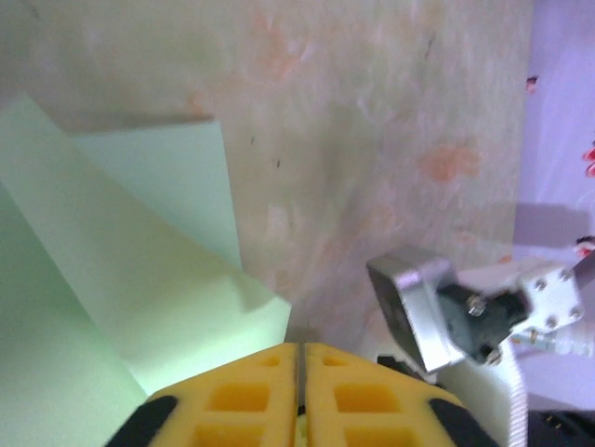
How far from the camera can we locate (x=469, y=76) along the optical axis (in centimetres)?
33.8

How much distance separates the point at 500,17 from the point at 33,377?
0.50m

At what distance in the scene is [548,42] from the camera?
55.7 centimetres

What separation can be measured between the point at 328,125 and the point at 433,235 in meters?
0.17

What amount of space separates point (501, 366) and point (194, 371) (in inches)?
4.29

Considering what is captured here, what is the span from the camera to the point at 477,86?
1.173 feet

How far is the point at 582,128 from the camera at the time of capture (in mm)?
536

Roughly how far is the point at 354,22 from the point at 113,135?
143mm

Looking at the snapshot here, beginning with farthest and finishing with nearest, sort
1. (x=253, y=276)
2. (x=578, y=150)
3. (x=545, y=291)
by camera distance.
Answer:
(x=578, y=150) > (x=253, y=276) > (x=545, y=291)

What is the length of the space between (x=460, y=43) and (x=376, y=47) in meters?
0.15

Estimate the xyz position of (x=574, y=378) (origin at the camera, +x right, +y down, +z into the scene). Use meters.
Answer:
(0.430, 0.241, 0.563)

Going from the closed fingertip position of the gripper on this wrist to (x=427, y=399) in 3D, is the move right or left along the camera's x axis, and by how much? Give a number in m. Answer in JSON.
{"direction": "right", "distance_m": 0.022}

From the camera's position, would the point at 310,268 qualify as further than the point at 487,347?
Yes

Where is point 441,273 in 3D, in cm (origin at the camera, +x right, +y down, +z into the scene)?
(5.2, 1.8, 13.2)

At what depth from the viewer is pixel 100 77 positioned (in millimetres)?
100

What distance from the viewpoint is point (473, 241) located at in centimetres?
39.2

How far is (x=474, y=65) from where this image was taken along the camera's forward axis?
1.130ft

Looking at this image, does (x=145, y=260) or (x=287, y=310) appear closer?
(x=145, y=260)

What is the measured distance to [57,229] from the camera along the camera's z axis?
9.5 centimetres

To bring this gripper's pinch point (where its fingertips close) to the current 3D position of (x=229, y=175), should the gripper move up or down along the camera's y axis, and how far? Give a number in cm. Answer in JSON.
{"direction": "up", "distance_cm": 4.8}

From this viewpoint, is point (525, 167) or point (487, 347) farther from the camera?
point (525, 167)

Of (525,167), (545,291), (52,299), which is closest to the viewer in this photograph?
(52,299)

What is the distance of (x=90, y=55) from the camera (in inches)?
3.84

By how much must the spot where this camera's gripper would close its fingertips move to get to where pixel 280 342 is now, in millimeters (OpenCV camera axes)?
(-9, 24, 70)

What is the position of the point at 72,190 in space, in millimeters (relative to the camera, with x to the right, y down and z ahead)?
(-60, -9, 97)

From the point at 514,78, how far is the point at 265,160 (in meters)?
0.47

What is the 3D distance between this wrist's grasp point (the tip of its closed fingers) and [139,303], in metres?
0.05
